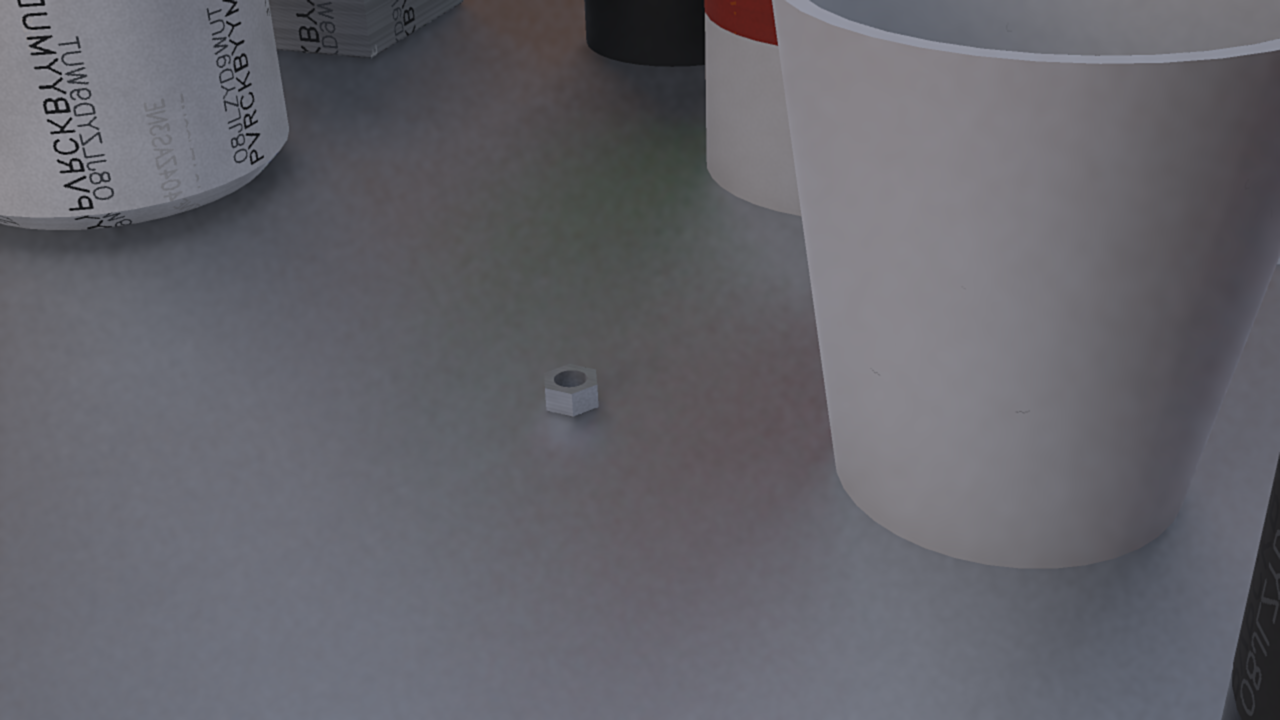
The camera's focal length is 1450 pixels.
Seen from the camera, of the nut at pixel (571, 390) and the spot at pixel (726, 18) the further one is the spot at pixel (726, 18).
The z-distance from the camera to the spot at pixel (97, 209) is 33.8 cm.
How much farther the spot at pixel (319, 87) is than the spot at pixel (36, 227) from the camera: 8.6 cm.
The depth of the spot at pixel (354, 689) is 20.4 cm.
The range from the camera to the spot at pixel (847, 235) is 20.5 cm.
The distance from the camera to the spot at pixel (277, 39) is 46.2 cm.
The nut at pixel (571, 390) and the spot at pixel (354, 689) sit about 7.7 cm from each other.
